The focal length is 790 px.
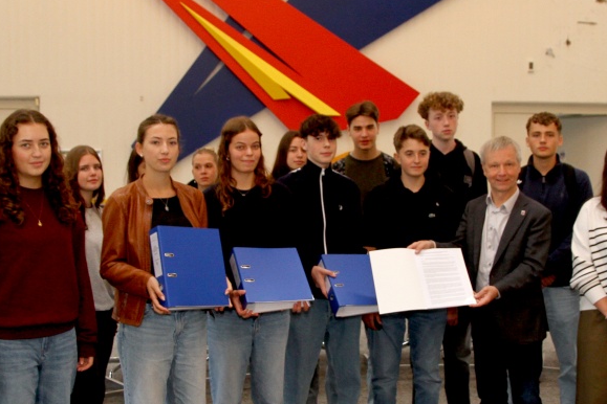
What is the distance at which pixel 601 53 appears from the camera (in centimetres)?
776

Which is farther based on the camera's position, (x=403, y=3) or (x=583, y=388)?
(x=403, y=3)

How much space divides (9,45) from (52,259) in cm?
489

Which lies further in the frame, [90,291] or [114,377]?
[114,377]

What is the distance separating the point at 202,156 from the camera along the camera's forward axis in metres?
4.20

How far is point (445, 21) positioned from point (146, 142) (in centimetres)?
522

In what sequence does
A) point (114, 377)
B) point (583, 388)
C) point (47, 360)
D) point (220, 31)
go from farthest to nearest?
point (220, 31) > point (114, 377) > point (583, 388) > point (47, 360)

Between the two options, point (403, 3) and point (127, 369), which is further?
point (403, 3)

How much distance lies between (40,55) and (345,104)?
104 inches

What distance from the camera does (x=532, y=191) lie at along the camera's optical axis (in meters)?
3.61

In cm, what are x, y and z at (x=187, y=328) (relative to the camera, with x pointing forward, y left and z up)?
(283, 42, -46)

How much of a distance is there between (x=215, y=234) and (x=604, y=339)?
1.63 meters

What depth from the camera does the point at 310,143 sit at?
3.22m

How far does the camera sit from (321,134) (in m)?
3.20

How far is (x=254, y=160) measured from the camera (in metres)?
3.00

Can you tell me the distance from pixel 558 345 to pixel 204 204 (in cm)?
187

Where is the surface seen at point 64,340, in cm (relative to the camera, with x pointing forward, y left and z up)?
(258, 78, -46)

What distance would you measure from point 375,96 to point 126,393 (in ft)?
16.1

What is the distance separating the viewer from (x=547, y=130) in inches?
138

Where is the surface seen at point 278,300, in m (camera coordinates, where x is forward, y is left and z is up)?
(2.92, 0.09, -0.37)

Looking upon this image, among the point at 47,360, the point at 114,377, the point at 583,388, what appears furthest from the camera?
the point at 114,377

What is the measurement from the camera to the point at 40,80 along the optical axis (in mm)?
6916

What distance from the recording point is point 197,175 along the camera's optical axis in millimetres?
4342
